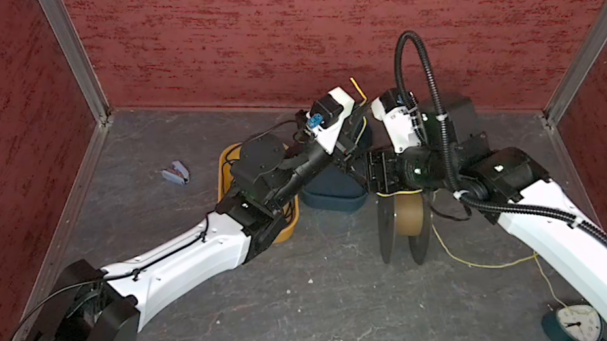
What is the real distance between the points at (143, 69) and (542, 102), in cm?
104.0
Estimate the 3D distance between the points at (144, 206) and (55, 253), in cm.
21.3
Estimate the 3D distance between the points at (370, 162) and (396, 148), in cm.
4.3
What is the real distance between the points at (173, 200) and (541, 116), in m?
0.967
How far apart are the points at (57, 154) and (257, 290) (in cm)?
55.9
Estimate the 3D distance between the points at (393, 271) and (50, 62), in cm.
86.9
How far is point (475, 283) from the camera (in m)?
0.949
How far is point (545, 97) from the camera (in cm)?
123.0
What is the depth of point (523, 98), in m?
1.248
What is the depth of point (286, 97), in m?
1.234
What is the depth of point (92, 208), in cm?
106.0
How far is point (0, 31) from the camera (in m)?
0.871
